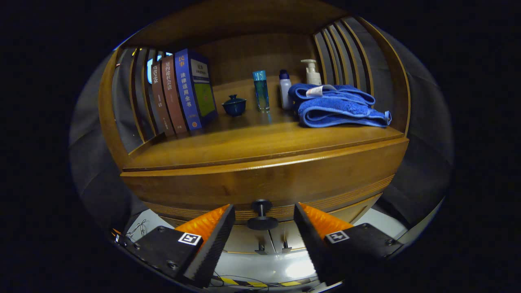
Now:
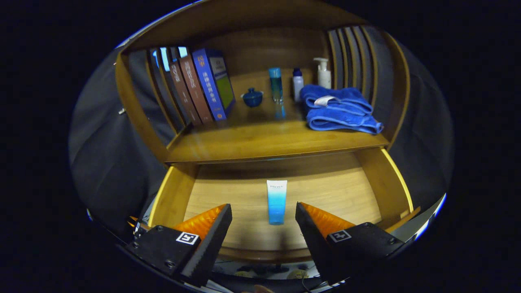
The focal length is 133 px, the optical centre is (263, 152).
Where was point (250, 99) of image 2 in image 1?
[231, 106]
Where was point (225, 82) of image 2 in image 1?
[205, 89]
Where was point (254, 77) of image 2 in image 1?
[238, 86]
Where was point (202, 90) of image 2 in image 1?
[178, 92]
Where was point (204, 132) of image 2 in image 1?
[174, 140]
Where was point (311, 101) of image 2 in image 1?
[302, 91]
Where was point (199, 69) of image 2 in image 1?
[178, 69]
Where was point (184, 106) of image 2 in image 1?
[158, 113]
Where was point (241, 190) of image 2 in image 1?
hidden
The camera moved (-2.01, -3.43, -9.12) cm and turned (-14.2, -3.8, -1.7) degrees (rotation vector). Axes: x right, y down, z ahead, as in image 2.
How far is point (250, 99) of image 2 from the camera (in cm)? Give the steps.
In image 1: (231, 106)
Lens distortion: too large to triangulate
Estimated depth ~ 37.8 cm
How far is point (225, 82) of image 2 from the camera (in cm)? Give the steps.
In image 1: (205, 89)
Lens distortion: too large to triangulate
Estimated depth ~ 37.6 cm
